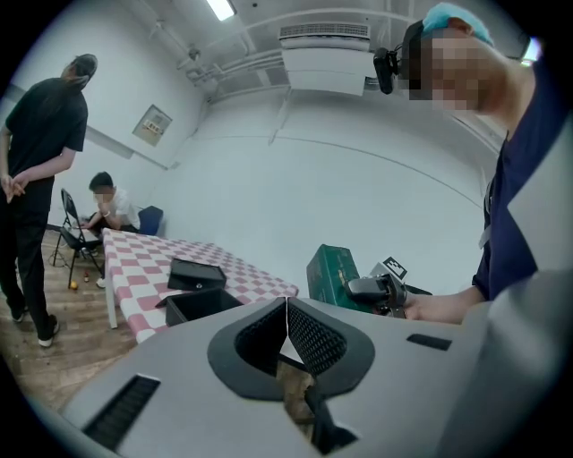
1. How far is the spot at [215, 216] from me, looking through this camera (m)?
1.41
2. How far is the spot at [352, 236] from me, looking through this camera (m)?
1.02
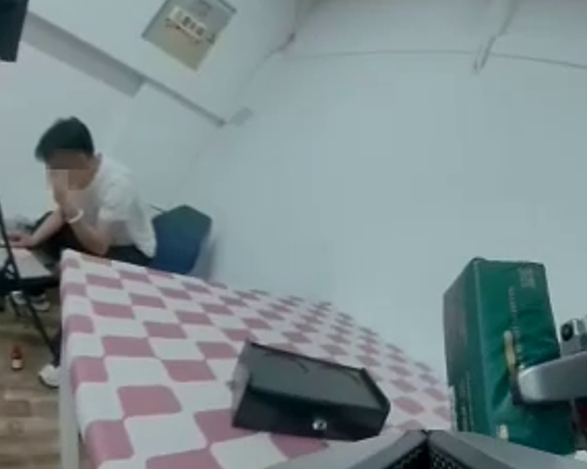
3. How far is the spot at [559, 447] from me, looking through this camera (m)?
0.13
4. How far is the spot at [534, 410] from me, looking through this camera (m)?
0.14
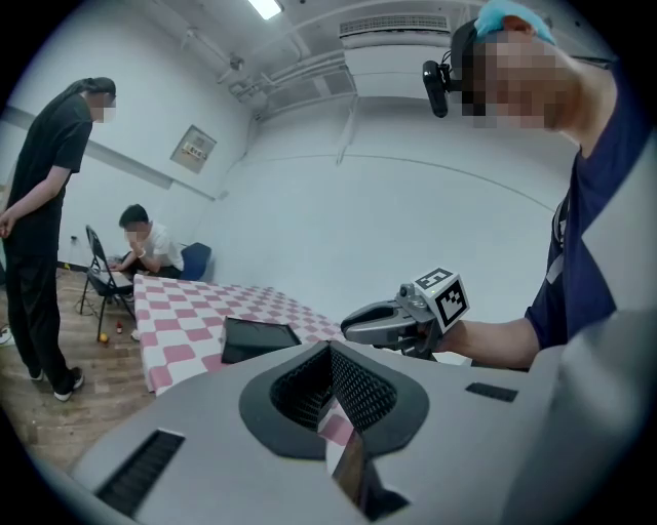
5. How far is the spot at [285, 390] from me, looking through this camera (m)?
0.06
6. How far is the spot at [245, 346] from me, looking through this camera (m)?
0.37
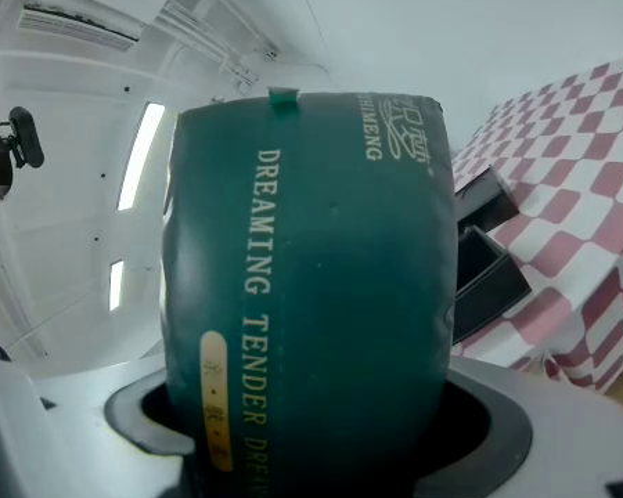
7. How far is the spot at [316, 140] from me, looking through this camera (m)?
0.08
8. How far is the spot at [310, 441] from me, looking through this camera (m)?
0.06
